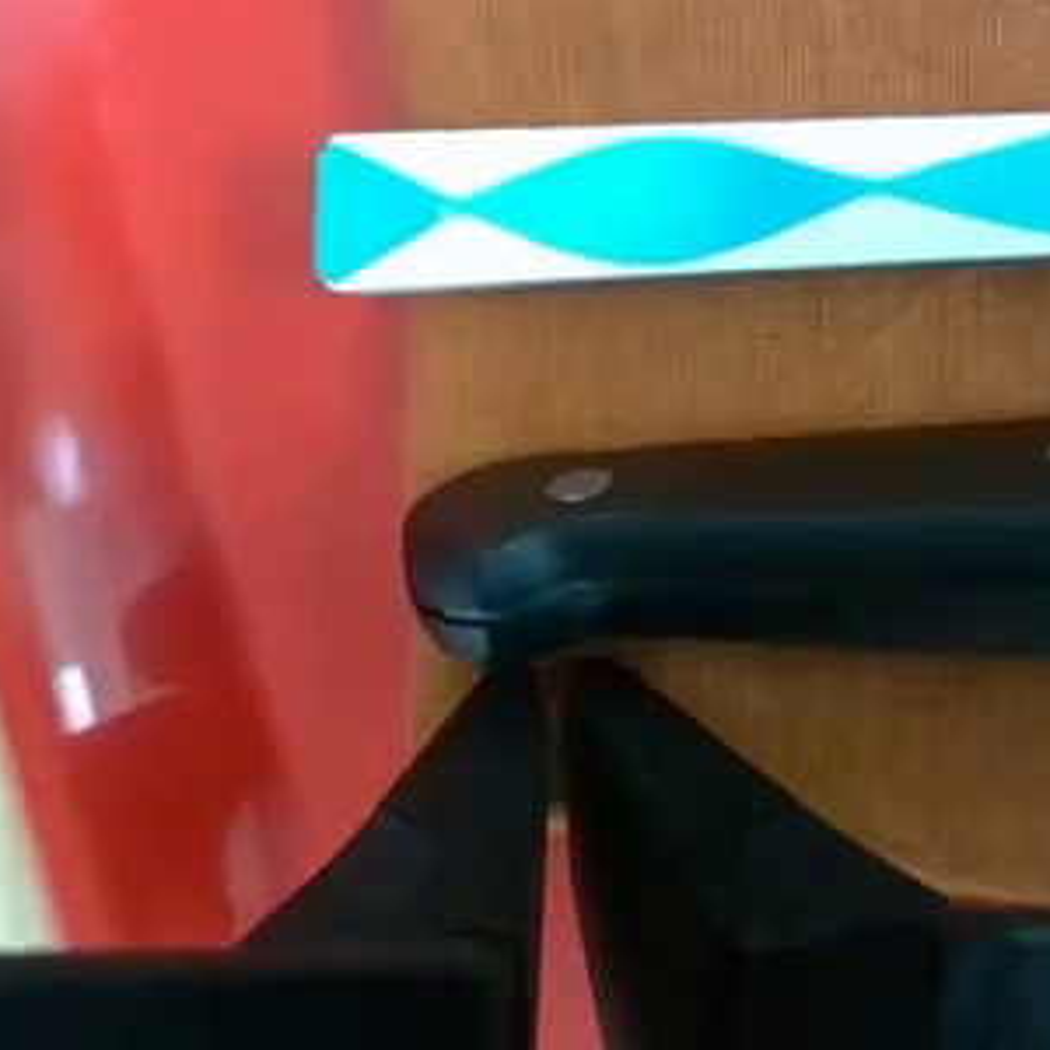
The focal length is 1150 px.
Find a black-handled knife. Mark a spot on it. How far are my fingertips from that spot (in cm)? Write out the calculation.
Where the fingertips would meet: at (544, 704), depth ≈ 10.9 cm
Black-handled knife: at (978, 544), depth ≈ 8.2 cm
Forward = object depth − fingertip depth = 8.2 − 10.9 = -2.7 cm
Right of the fingertips ≈ 2.9 cm
Down from the fingertips ≈ -1.6 cm
Distance = √(forward² + right² + down²) = √((-2.7)² + 2.9² + (-1.6)²) = 4.3 cm
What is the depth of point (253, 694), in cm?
13.5
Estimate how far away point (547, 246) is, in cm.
9.8
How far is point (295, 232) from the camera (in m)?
0.122
